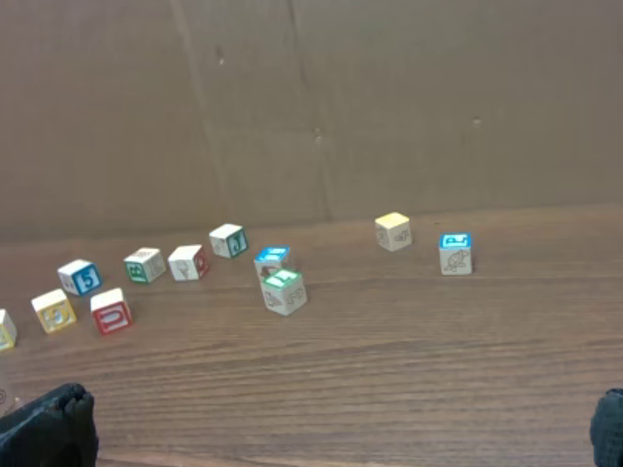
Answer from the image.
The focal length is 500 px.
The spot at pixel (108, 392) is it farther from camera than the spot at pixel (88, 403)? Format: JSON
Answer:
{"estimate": true}
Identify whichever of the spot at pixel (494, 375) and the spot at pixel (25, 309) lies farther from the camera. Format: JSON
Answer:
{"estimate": "spot at pixel (25, 309)"}
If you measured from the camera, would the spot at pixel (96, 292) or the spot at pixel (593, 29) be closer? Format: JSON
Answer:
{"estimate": "spot at pixel (593, 29)"}
